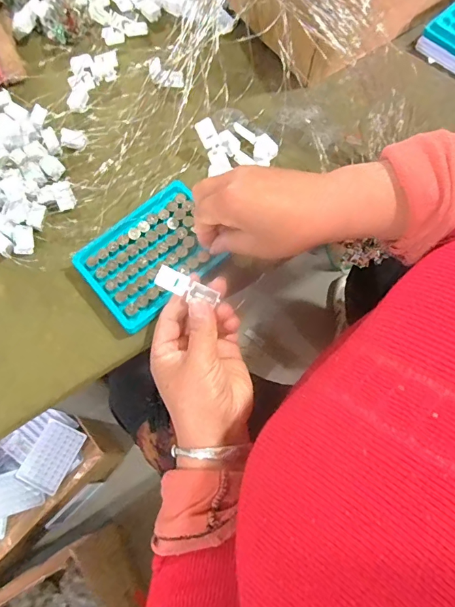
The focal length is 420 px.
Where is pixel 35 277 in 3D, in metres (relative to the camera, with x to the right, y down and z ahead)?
(-0.195, -0.026, 0.424)

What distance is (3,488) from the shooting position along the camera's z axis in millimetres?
894

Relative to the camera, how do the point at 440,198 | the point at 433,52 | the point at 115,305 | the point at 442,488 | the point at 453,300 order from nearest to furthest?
the point at 442,488
the point at 453,300
the point at 440,198
the point at 115,305
the point at 433,52

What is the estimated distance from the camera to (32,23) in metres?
0.517

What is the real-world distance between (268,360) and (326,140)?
725 millimetres

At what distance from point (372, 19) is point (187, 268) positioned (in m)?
0.268

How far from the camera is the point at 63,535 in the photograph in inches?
39.25

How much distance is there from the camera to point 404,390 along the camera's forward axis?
0.213 metres

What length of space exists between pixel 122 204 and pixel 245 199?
0.174m

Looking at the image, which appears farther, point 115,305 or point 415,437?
point 115,305

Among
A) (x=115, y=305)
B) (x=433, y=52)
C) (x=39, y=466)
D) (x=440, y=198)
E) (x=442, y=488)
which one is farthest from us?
(x=39, y=466)

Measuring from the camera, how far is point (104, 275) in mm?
389

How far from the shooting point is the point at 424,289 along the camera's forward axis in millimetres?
249

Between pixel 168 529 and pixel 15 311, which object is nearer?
pixel 168 529

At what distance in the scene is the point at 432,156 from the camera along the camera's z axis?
1.001ft

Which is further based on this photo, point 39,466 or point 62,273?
point 39,466

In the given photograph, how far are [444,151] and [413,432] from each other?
8.34 inches

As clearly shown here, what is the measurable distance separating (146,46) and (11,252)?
12.12 inches

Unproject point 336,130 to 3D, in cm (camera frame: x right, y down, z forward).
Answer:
(12.0, -19.1, 46.3)

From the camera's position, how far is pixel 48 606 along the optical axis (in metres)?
0.904

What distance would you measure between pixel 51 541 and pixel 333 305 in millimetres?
878

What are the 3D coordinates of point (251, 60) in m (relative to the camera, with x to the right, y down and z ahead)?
(0.029, -0.287, 0.493)

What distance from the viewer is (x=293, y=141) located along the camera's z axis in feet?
1.539
